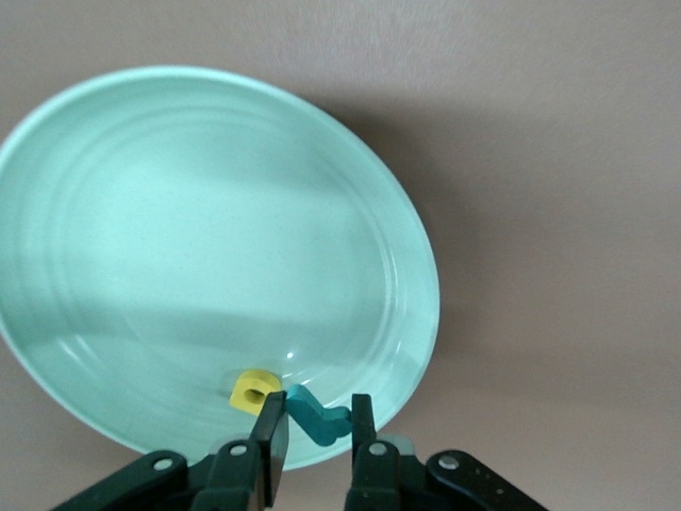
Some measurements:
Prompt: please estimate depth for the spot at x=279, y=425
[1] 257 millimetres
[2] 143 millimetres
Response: [2]

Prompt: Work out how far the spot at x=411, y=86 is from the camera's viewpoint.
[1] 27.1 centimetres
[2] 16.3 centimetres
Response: [2]

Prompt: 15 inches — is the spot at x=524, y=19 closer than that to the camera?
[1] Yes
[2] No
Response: [1]

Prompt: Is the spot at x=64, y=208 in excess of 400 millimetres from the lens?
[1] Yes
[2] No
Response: [2]

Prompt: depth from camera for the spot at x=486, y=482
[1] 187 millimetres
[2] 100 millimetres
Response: [2]

